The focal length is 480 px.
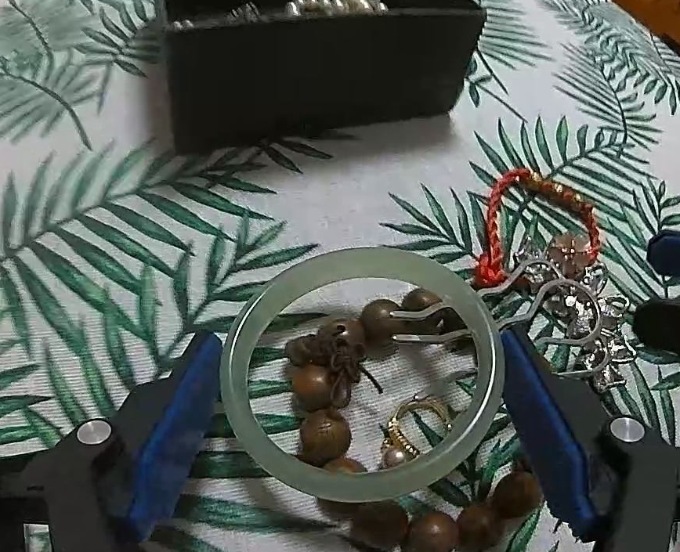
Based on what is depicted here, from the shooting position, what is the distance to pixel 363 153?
0.634ft

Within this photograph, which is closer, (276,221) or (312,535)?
(312,535)

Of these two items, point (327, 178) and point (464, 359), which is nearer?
point (464, 359)

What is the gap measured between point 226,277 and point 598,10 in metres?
0.417

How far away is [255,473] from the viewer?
0.400 feet

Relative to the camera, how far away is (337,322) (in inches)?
5.34

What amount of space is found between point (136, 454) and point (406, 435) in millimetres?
80

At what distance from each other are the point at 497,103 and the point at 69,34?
24.3 cm

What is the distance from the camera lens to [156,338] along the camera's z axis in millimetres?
139

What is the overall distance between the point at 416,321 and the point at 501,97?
0.155 metres

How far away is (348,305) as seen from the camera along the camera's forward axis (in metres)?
0.155

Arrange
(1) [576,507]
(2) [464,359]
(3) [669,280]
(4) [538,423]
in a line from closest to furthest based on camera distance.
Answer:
1. (1) [576,507]
2. (4) [538,423]
3. (2) [464,359]
4. (3) [669,280]

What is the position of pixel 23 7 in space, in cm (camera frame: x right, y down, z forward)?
(-21.2, -16.5, 22.7)

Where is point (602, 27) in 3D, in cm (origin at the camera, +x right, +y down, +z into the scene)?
(22.3, -20.5, 32.4)

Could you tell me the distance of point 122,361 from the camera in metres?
0.133

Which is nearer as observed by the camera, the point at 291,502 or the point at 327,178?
the point at 291,502

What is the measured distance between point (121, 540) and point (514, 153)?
21.1 cm

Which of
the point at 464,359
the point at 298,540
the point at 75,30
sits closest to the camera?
the point at 298,540

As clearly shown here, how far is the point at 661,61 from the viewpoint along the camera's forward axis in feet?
1.043

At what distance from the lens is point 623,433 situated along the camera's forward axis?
0.073 m

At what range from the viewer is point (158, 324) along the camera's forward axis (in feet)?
0.463

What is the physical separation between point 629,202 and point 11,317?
0.868 feet

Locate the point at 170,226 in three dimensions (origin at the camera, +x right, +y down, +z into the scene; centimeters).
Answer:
(-5.9, -1.6, 16.1)
